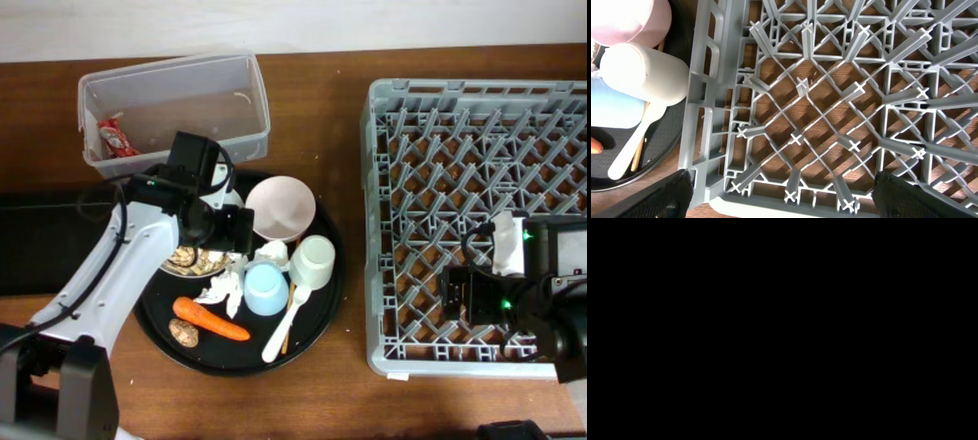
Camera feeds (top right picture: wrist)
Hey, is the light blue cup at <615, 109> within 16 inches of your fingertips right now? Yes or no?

yes

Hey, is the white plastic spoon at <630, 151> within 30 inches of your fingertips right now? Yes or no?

yes

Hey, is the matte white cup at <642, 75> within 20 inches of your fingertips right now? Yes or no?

yes

